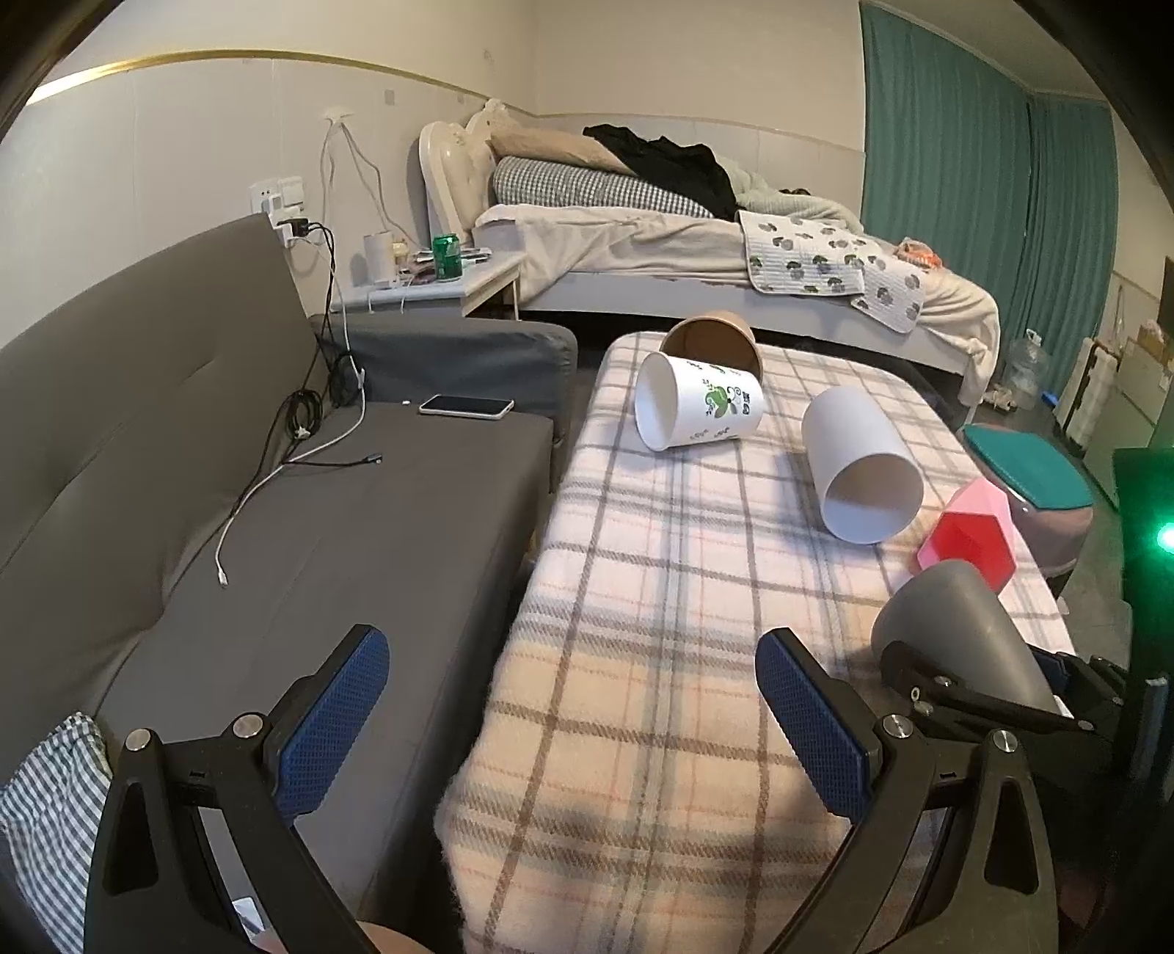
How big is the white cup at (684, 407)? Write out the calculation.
Real span ~ 9.7 cm
Opposite edges: (635, 396), (758, 424)
Apparent span = sqrt((758 - 635)**2 + (424 - 396)**2) = 126 px
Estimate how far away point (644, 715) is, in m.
0.178
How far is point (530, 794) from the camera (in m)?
0.152
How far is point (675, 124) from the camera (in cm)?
195.3
